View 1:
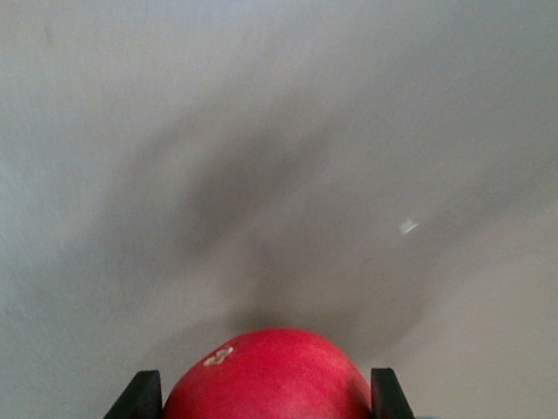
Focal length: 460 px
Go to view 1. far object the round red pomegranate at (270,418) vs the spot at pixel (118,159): spot at pixel (118,159)
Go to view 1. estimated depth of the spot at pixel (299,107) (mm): 179
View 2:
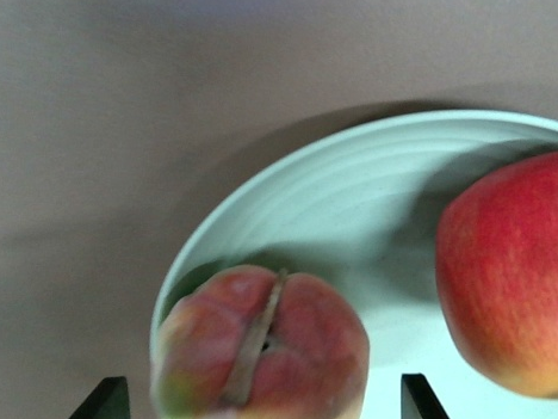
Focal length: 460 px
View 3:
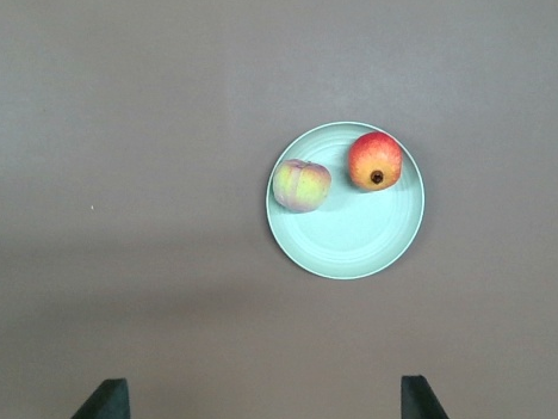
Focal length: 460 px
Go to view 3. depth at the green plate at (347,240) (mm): 683
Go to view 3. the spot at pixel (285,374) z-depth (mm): 718
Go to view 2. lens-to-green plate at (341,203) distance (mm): 180
